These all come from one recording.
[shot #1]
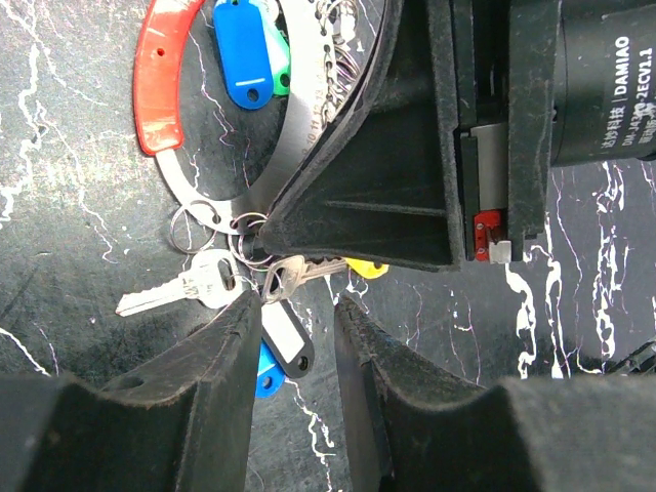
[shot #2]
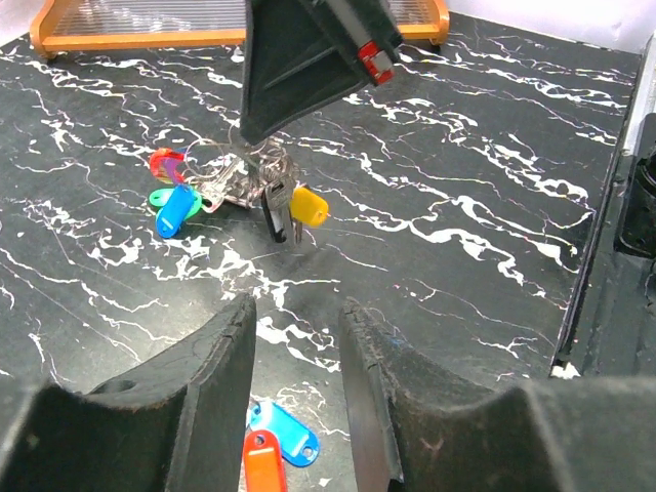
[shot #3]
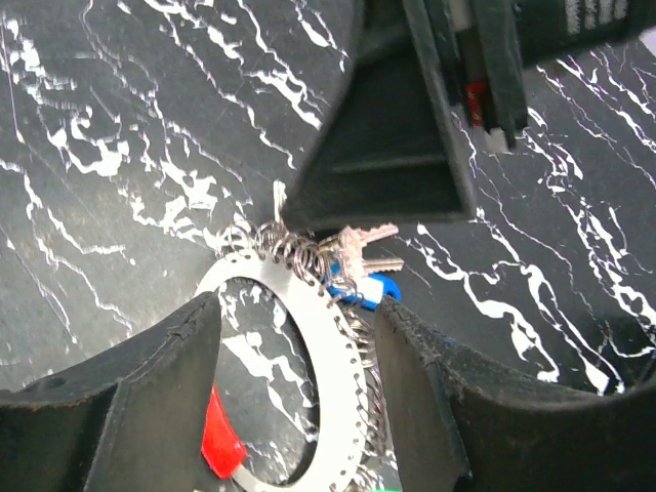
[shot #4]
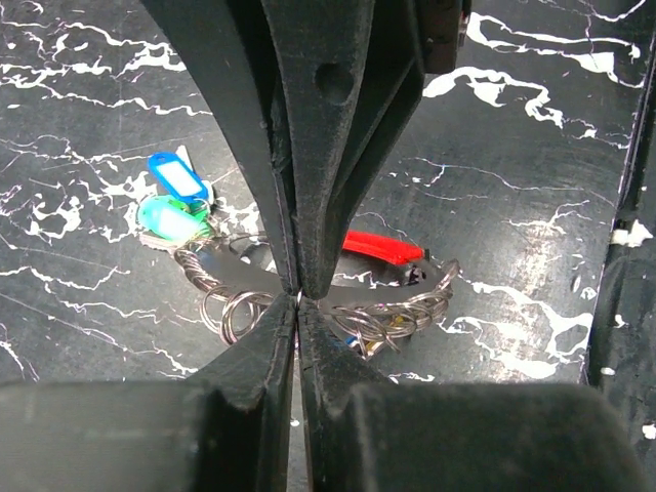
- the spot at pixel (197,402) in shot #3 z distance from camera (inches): 5
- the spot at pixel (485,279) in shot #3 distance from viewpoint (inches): 12
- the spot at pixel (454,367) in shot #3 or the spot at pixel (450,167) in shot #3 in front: spot at pixel (454,367) in shot #3
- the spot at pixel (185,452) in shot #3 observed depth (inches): 4
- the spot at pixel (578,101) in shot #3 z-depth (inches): 16
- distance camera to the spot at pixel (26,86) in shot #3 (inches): 10
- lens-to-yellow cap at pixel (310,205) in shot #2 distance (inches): 12
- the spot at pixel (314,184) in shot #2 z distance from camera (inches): 16
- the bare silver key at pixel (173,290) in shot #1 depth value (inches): 7
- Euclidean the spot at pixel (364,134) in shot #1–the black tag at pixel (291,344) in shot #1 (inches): 4
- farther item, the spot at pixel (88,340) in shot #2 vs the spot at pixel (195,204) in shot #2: spot at pixel (195,204) in shot #2
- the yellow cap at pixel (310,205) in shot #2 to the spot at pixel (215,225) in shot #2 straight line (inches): 4
